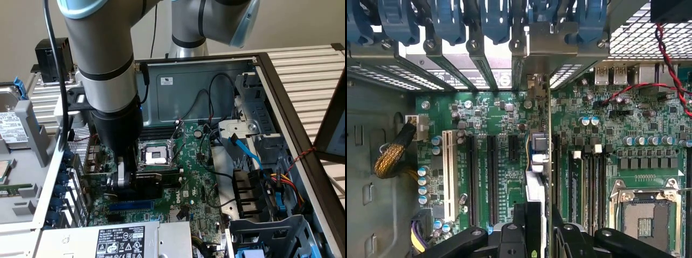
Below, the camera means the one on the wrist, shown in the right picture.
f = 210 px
1. Let me check the distance from the motherboard near column 503, row 123 to the surface at column 402, row 202. Use millimetres.
118 mm.
2. Taking 300 mm as the threshold, is the motherboard near column 503, row 123 beyond it from the camera?
Nope.
3. Hey, which is nearer the camera, the surface at column 428, row 54 or the surface at column 403, row 144?
The surface at column 428, row 54.
4. please estimate depth for the surface at column 403, row 223
Use millimetres.
193 mm.
5. Is the separation between the surface at column 503, row 47 and the camera under 50 mm?
Nope.
